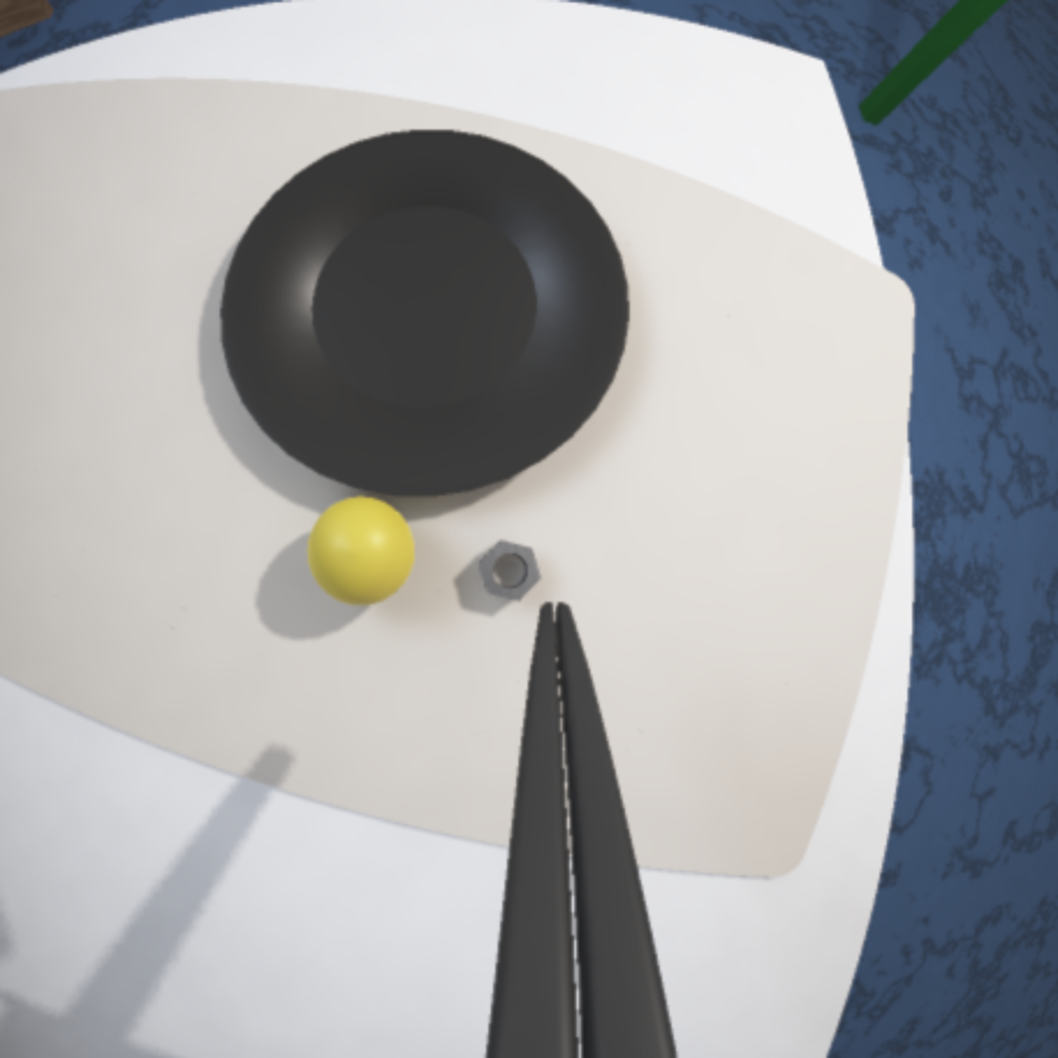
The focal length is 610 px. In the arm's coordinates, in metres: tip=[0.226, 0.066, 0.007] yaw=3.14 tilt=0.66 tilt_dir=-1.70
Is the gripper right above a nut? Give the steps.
Nut: at (522, 584)
Going straight down, the gripper lands at: (514, 593)
Error right in the image ≈ 0.003 m
Error up in the image ≈ 0.003 m
Image right, in the arm's axes = (cos(yaw), sin(yaw)) = (cos(3.14), sin(3.14)) = (-1.000, 0.002)
Image up, in the arm's axes = (-sin(yaw), cos(yaw)) = (-0.002, -1.000)
Move = error right × image right + error up × image up = 0.003 × (-1.000, 0.002) + 0.003 × (-0.002, -1.000) = (-0.003, -0.003) m
Target = tip + move = (0.226, 0.066) + (-0.003, -0.003) = (0.223, 0.063) m
Length of the move = √((-0.003)² + (-0.003)²) = 0.004 m
Lined up (within 0.02 m)? 0.004 < 0.02, so yes
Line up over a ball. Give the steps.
Ball: at (359, 552)
Going straight down, the gripper lands at: (514, 593)
Error right in the image ≈ -0.050 m
Error up in the image ≈ 0.014 m
Image right, in the arm's axes = (cos(yaw), sin(yaw)) = (cos(3.14), sin(3.14)) = (-1.000, 0.002)
Image up, in the arm's axes = (-sin(yaw), cos(yaw)) = (-0.002, -1.000)
Move = error right × image right + error up × image up = -0.050 × (-1.000, 0.002) + 0.014 × (-0.002, -1.000) = (0.050, -0.014) m
Target = tip + move = (0.226, 0.066) + (0.050, -0.014) = (0.276, 0.052) m
Length of the move = √(0.050² + (-0.014)²) = 0.052 m
Already lined up (within 0.02 m)? 0.052 ≥ 0.02, so no
